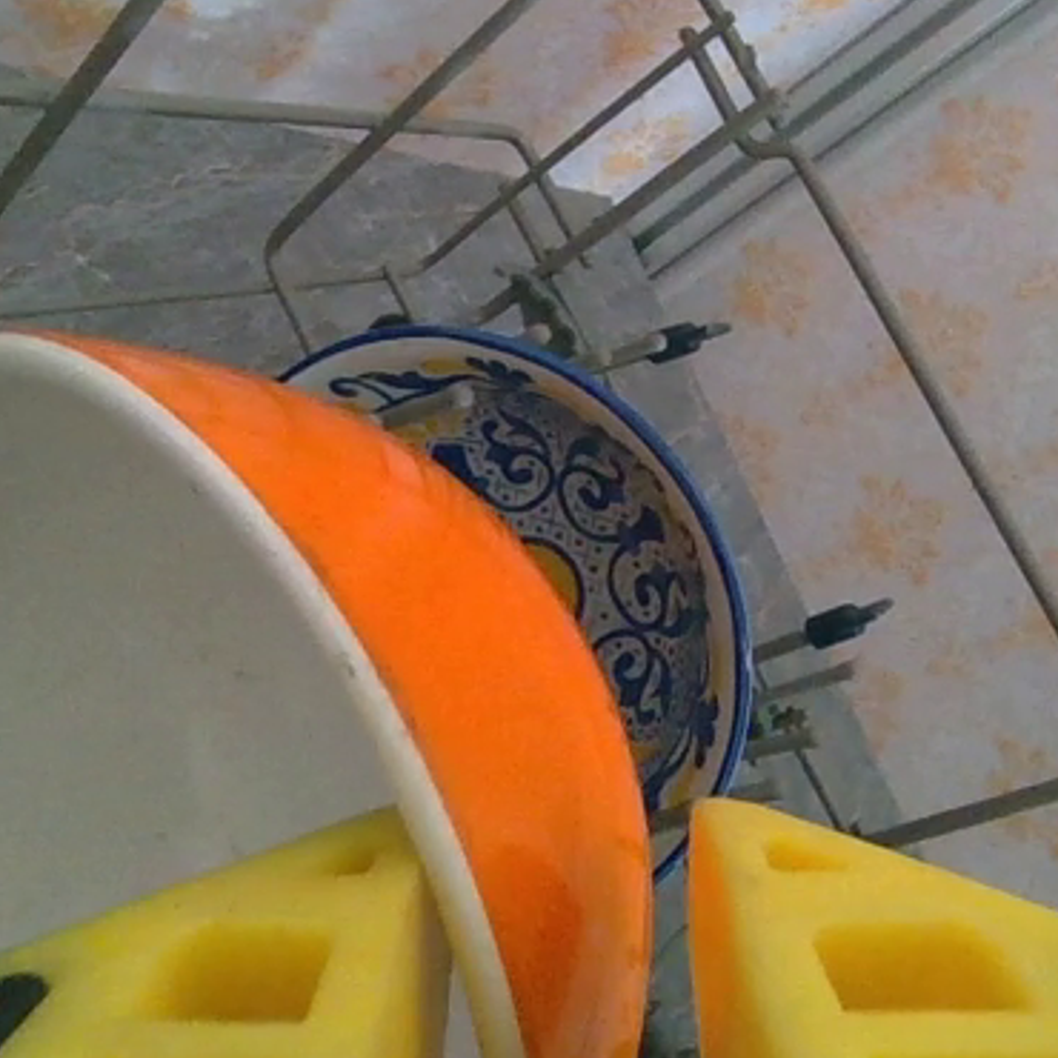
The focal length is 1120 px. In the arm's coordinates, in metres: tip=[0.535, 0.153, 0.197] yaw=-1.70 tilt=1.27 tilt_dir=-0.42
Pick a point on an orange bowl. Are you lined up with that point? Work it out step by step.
Orange bowl: at (450, 616)
Where the gripper would land if lowered vertically: (579, 854)
Offset right in the image: about -0.019 m
Offset up in the image: about 0.014 m
Image right, in the arm's axes = (cos(yaw), sin(yaw)) = (cos(-1.70), sin(-1.70)) = (-0.129, -0.992)
Image up, in the arm's axes = (-sin(yaw), cos(yaw)) = (0.992, -0.129)
Move = offset right * image right + offset up * image up = -0.019 * (-0.129, -0.992) + 0.014 * (0.992, -0.129) = (0.016, 0.017) m
New position = tip + move = (0.535, 0.153) + (0.016, 0.017) = (0.551, 0.170) m
Length of the move = sqrt(0.016^2 + 0.017^2) = 0.023 m
Lined up (within 0.02 m)? 0.023 >= 0.02, so no
